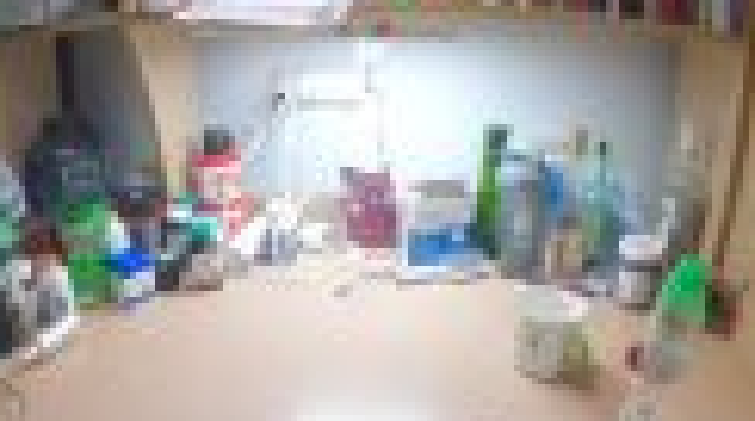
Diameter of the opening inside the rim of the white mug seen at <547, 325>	0.090 m
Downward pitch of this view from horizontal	20 degrees
